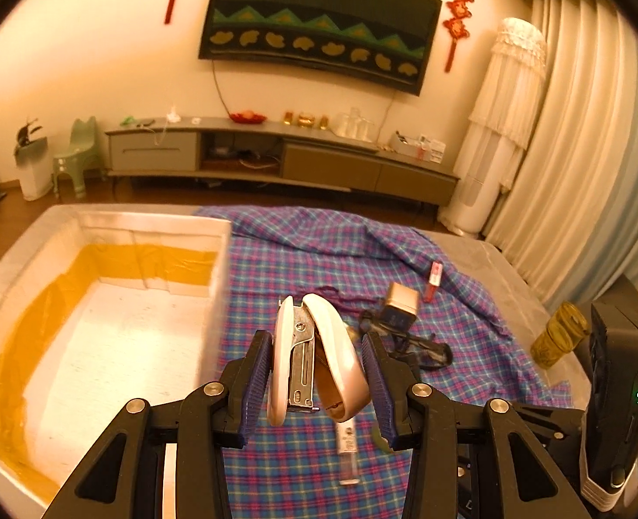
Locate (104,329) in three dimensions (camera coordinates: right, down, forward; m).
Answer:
(-0.271, 0.086, 0.253)

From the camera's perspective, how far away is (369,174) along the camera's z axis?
1517 millimetres

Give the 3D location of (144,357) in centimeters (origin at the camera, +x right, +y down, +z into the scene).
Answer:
(-19.9, 11.0, 24.5)

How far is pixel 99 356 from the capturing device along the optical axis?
22.3 centimetres

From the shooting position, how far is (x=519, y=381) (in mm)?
282

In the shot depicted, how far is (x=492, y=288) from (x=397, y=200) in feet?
5.05

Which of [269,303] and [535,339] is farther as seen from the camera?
[535,339]

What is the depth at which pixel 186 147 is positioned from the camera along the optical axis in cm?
127.8

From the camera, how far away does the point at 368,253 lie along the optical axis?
48.9 cm

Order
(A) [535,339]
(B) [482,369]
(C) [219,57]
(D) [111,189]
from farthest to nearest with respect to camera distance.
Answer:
(D) [111,189] → (C) [219,57] → (A) [535,339] → (B) [482,369]

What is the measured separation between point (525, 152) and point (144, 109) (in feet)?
8.65

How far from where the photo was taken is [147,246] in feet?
0.92

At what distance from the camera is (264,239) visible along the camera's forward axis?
1.555 ft

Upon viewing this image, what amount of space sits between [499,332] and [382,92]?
1.70 meters

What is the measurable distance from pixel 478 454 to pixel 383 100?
1.94 m

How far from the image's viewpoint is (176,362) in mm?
254

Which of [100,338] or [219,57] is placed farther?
[219,57]

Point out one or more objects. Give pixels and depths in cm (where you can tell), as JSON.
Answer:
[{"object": "yellow jar", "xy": [559, 335]}, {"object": "white box", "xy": [153, 221], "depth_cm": 26.2}, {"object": "plaid cloth", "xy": [301, 481], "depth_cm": 18.4}, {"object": "clear tube", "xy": [347, 451]}, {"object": "pink-and-white stapler", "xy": [314, 354], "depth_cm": 11.0}]
